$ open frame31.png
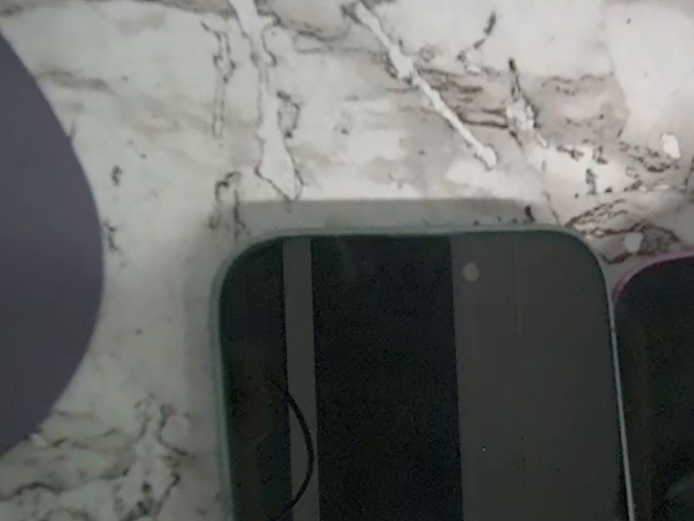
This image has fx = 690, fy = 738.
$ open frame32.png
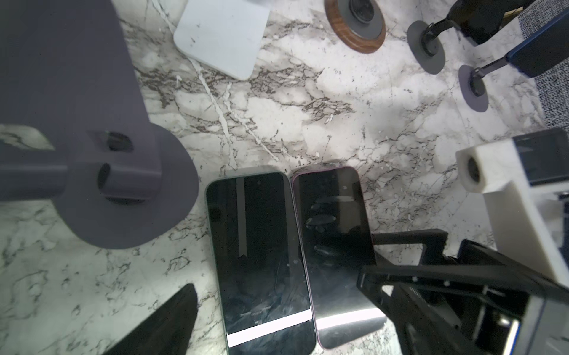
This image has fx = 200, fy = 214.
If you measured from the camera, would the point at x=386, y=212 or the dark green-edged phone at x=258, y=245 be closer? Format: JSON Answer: {"result": "dark green-edged phone at x=258, y=245"}
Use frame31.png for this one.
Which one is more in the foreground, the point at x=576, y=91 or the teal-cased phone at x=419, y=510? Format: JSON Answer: {"result": "teal-cased phone at x=419, y=510"}
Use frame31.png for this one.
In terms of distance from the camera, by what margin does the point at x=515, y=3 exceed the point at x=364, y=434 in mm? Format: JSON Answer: {"result_mm": 34}
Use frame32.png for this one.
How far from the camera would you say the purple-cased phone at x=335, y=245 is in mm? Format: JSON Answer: {"result_mm": 187}
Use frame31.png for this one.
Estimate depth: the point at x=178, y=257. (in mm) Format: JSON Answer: {"result_mm": 120}
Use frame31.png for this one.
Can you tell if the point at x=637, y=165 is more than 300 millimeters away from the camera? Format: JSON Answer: {"result": false}
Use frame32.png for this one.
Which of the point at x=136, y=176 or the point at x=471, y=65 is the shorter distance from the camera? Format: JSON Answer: {"result": "point at x=136, y=176"}
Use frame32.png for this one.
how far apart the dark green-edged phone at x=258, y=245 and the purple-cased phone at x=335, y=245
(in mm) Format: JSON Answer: {"result_mm": 73}
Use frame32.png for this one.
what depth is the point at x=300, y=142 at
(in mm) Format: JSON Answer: {"result_mm": 202}
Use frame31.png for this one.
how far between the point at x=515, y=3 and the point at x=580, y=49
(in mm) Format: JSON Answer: {"result_mm": 17}
